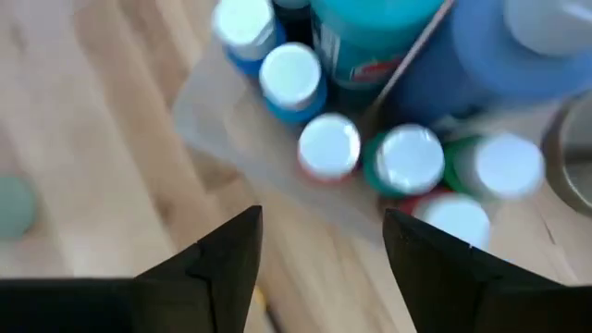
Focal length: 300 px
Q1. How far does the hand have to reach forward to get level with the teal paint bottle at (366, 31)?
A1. 11 millimetres

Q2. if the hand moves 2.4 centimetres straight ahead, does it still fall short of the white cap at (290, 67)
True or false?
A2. True

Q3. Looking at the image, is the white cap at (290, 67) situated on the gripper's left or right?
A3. Left

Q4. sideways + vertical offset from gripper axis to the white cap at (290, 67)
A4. 13 millimetres to the left, 50 millimetres up

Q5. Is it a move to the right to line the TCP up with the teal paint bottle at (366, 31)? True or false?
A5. True

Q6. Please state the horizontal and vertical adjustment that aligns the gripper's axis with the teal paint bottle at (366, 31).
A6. 12 millimetres to the right, 63 millimetres up

